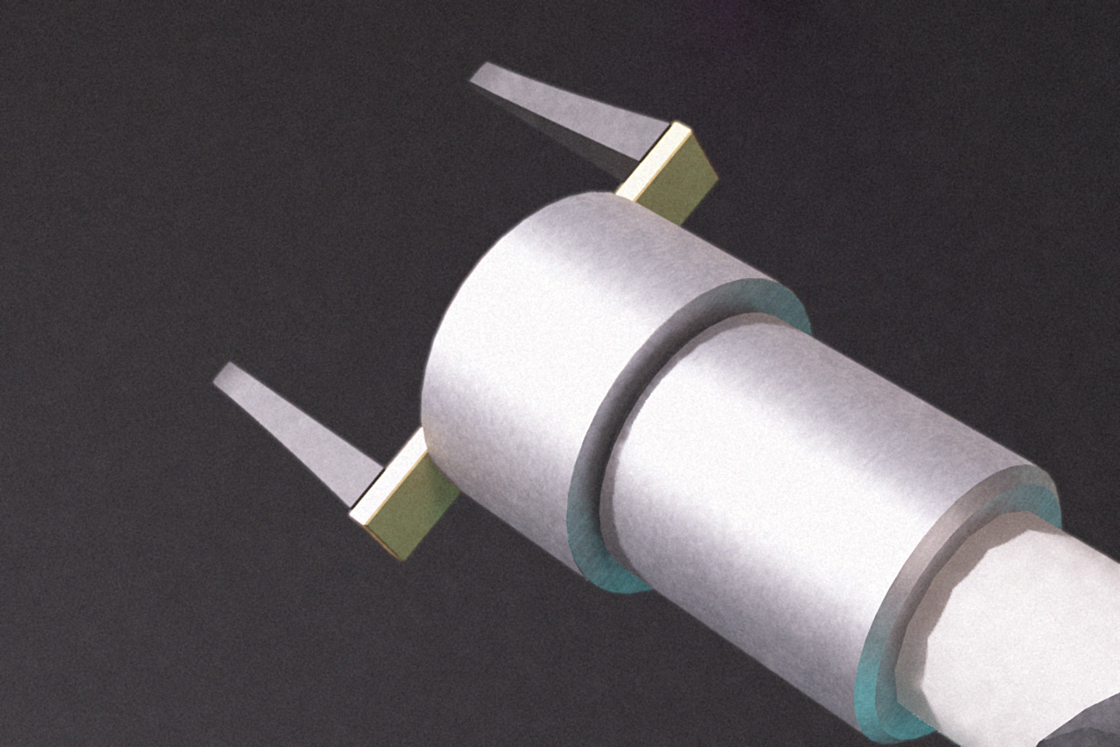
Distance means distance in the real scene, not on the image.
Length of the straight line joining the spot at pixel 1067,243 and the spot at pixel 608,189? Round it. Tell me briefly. Close to 0.4m.
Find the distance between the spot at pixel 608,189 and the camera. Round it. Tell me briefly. About 2.2m.
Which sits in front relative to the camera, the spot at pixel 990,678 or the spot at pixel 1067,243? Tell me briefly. The spot at pixel 990,678 is nearer.
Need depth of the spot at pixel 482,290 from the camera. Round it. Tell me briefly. It's 0.5m away.
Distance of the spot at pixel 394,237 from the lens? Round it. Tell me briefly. It's about 2.2m away.
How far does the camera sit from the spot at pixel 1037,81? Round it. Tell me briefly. 2.5m, roughly.
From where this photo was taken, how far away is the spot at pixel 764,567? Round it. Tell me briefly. It's about 0.5m away.
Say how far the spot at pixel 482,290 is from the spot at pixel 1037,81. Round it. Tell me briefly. About 2.0m apart.
